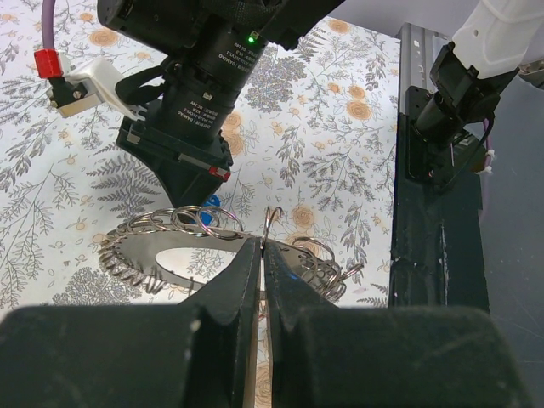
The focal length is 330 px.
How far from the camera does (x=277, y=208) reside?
40.6 centimetres

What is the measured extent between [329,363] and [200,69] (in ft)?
0.848

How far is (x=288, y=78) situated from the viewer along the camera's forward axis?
0.527 meters

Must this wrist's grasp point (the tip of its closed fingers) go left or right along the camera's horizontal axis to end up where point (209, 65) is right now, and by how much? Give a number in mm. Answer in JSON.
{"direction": "left", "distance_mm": 41}

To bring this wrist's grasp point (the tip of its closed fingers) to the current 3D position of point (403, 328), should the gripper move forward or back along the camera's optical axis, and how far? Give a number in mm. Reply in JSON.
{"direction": "back", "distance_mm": 117}

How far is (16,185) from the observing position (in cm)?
36.3

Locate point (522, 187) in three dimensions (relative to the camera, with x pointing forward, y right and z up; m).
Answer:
(0.500, 0.390, 0.030)

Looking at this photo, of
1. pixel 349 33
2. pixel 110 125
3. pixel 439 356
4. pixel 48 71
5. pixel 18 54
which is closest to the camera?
pixel 439 356

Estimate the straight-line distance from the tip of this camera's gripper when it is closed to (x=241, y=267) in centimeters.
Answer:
4.3

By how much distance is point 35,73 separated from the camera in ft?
1.457

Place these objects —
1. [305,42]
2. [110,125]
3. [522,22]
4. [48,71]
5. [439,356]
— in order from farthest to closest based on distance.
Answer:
[305,42] → [110,125] → [522,22] → [48,71] → [439,356]

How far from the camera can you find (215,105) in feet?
0.898

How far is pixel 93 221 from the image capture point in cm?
35.9

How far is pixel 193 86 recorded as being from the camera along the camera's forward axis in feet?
0.849

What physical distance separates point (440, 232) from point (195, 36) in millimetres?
374

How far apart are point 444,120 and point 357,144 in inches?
4.84

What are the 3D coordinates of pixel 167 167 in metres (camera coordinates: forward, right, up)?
(0.304, -0.090, 0.037)

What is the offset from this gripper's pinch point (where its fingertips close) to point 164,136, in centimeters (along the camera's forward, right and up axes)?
(12.4, -8.1, 7.6)

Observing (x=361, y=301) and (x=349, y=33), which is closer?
(x=361, y=301)

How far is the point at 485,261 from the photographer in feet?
1.388

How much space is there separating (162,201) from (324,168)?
8.41 inches

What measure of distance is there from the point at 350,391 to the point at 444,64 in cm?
48.5

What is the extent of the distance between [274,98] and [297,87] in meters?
0.050

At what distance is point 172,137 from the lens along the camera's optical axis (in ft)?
0.903

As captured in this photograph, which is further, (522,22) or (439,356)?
(522,22)

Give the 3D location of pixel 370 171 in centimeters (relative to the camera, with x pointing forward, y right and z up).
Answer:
(46.2, 14.6, 5.0)

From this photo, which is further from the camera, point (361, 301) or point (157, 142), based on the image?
point (361, 301)
